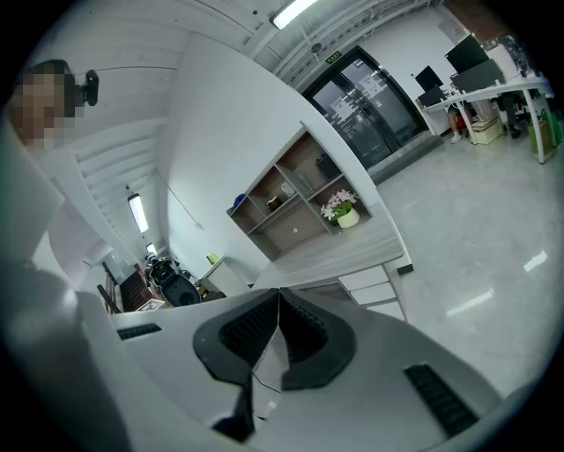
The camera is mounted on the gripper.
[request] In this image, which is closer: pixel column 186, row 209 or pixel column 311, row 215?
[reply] pixel column 311, row 215
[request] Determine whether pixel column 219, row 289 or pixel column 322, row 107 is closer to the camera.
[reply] pixel column 219, row 289
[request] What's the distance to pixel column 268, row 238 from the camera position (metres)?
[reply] approximately 1.23 m
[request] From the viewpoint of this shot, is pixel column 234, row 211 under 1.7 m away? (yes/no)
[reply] yes
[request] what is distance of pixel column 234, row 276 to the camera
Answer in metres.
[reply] approximately 1.68 m
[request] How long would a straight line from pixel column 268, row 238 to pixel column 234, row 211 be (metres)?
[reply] approximately 0.40 m
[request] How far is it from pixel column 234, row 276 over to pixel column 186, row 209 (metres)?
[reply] approximately 1.25 m
